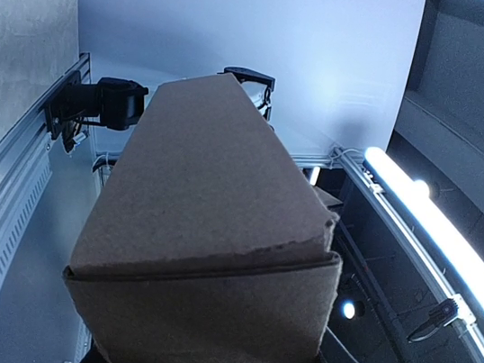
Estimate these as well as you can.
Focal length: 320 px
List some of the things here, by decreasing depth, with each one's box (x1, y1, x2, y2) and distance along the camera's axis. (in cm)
round ceiling light: [342, 302, 355, 320]; 296.9 cm
black cable connector: [408, 298, 458, 343]; 38.8 cm

